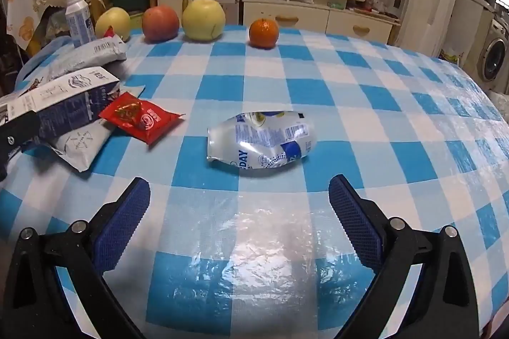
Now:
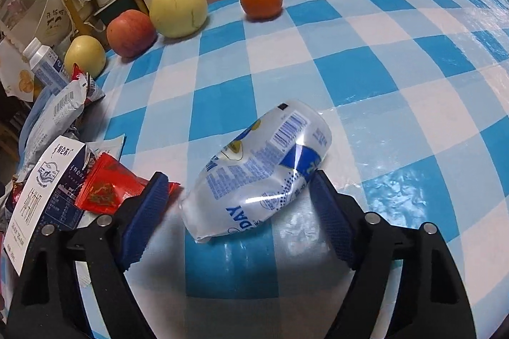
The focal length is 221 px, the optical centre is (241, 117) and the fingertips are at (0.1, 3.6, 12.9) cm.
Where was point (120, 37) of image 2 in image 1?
[154, 22]
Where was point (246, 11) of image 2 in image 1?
[250, 39]
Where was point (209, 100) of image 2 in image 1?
[213, 82]
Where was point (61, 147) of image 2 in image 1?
[98, 73]
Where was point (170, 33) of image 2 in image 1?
[192, 35]
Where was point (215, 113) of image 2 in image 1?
[217, 90]
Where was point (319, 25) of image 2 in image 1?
[296, 61]
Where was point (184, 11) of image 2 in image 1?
[209, 24]
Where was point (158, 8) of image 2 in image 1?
[191, 14]
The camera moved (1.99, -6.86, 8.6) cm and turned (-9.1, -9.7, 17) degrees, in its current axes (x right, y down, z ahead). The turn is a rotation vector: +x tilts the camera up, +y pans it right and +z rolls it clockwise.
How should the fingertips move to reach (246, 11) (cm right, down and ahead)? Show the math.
Match in image 1: (250, 39)
Lens distortion: too large to triangulate
Estimated depth ≈ 24.5 cm
Right of the camera ≈ 0.6 cm
Down from the camera ≈ -12.7 cm
Offset = (right, down, depth) − fingertips = (0.6, -12.7, 24.5) − (0.1, 3.6, 12.9) = (0.5, -16.3, 11.6) cm
Between the fingers? no
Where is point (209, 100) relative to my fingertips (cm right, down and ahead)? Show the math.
Match in image 1: (213, 82)
Lens distortion: small
With the camera's turn undone = (213, 82) rotated by (9.1, 9.7, -17) degrees = (235, 50)
Shift in y = 50 − 100 = -50 px
Pixels from centre = 50 − 117 = -67 px
Depth = (focal length × move down − pixels from centre × move ahead) / shift = (221 × (-6.86) − (-67) × 8.6) / (-50) = (-1516.06 − (-576.2)) / (-50) = -939.86 / (-50) = 18.8 cm
Right of the camera = (x − centre x) × depth / focal length = (209 − 241) × 18.8 / 221 = -2.7 cm
Down from the camera = (y − centre y) × depth / focal length = (100 − 117) × 18.8 / 221 = -1.4 cm
Offset = (right, down, depth) − fingertips = (-2.7, -1.4, 18.8) − (0.1, 3.6, 12.9) = (-2.8, -5.0, 5.9) cm
Between the fingers? no
